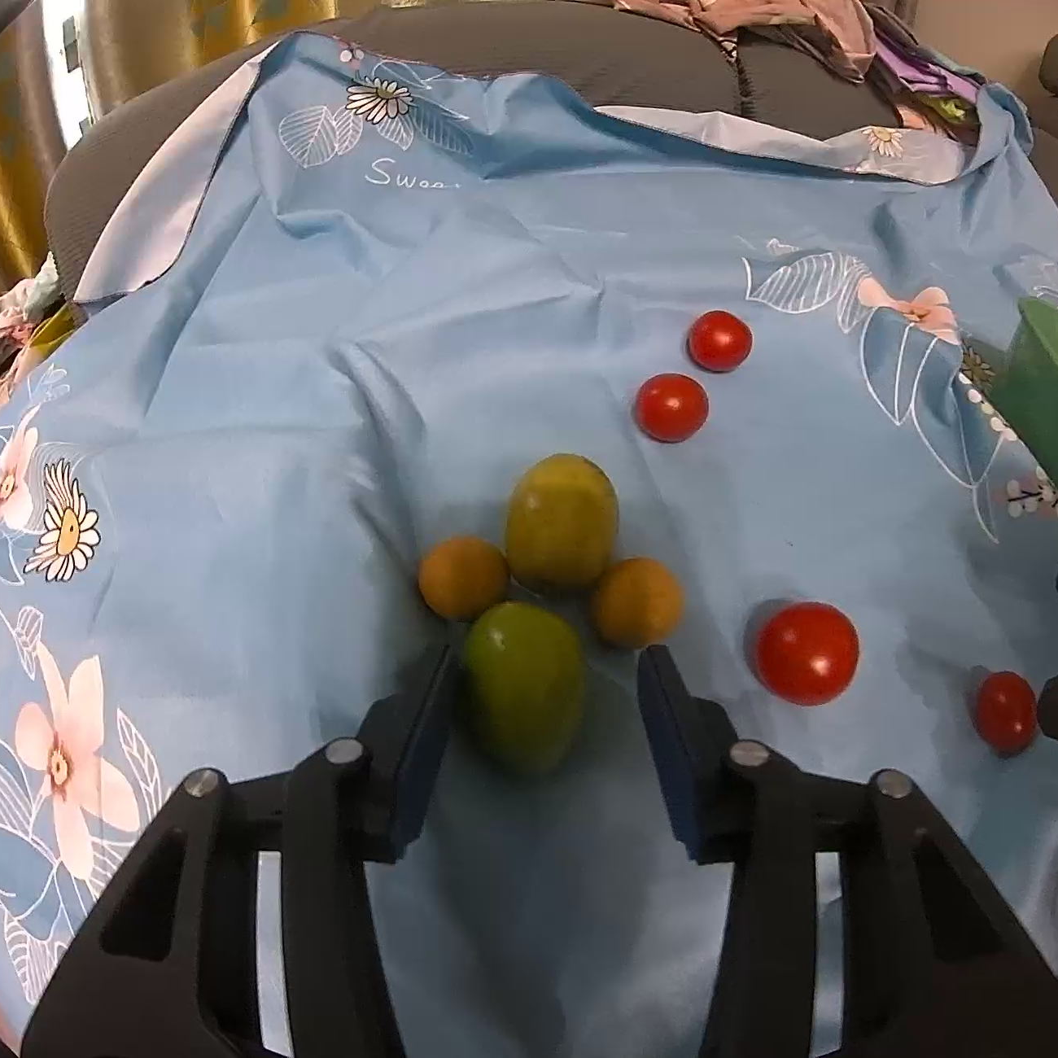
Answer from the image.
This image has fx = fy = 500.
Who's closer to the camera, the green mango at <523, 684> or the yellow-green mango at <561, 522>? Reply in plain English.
The green mango is the nearer one.

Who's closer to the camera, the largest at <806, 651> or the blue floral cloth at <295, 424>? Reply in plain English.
The largest is the nearer one.

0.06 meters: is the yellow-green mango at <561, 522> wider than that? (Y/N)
N.

